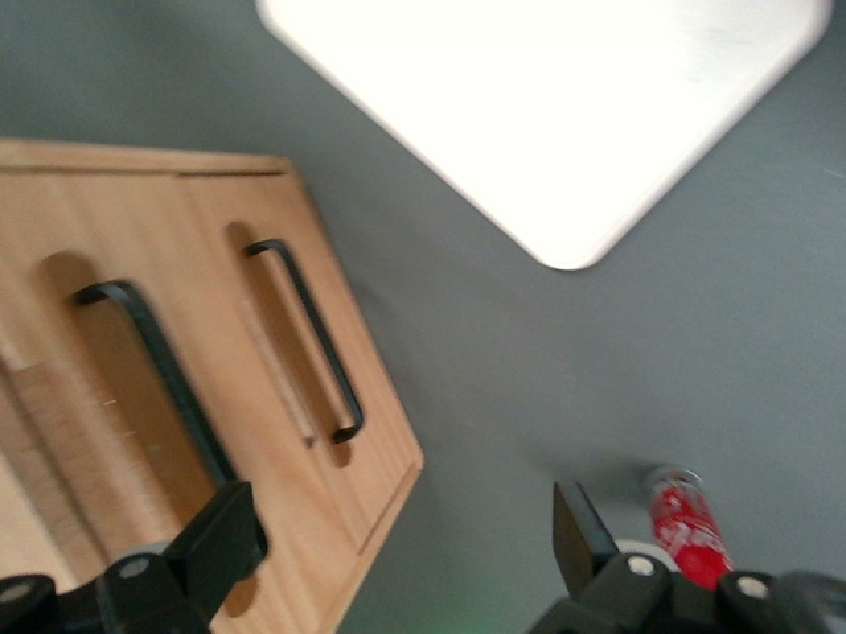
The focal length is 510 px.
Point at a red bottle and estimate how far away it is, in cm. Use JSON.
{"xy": [685, 528], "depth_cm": 40.3}
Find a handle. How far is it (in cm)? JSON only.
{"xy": [345, 435], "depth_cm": 40.5}
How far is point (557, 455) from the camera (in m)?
0.51
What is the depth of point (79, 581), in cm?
21.3
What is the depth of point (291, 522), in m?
0.34
